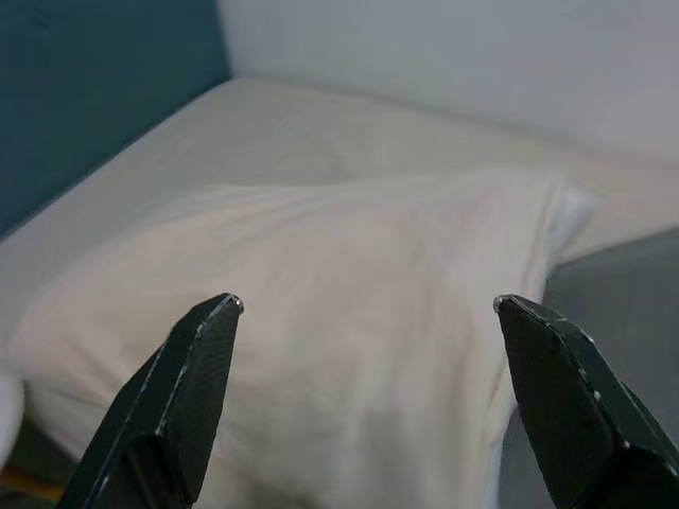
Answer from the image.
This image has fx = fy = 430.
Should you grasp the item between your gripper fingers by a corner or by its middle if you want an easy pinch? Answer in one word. Corner
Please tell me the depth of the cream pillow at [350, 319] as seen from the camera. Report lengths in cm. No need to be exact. 30
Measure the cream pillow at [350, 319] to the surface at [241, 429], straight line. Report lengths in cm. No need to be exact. 14
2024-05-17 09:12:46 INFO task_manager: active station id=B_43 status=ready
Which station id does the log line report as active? Station B_43
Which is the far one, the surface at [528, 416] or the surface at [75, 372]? surface at [75, 372]
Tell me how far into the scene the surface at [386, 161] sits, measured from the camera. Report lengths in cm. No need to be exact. 87
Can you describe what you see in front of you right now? A large, pale pillow lies on a light-coloured surface that looks like a bed, with a dark teal panel at the upper left and a plain pale wall behind. A grey surface or fabric is on the right, and the two dark fingers of your gripper reach in from the bottom.
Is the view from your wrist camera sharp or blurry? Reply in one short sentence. The background is quite blurry, while your gripper fingers look sharper.
